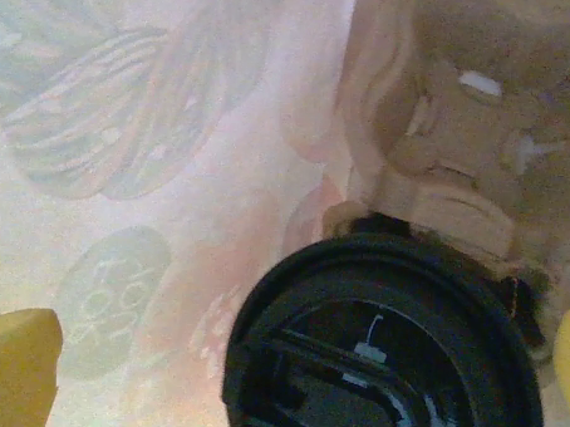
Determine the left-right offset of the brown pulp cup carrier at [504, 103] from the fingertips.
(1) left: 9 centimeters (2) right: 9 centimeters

2

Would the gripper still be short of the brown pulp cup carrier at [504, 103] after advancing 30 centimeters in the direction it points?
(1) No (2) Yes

1

